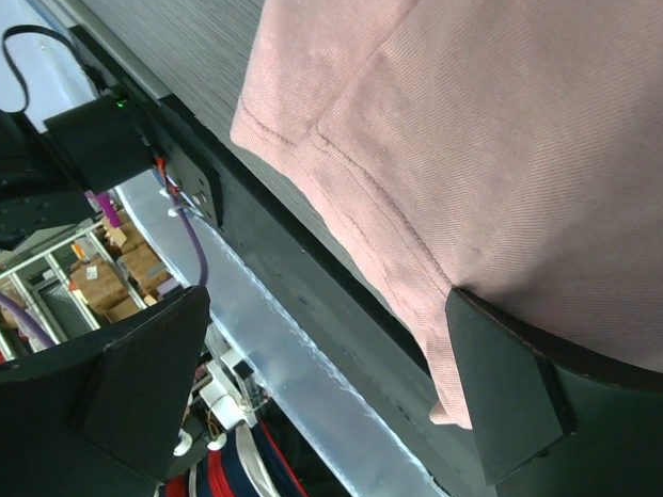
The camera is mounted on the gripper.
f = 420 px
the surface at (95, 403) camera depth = 8.0 cm
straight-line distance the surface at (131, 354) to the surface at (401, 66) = 9.8 cm
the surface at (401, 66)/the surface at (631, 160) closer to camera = The surface at (631, 160)
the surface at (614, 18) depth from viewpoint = 7.2 cm
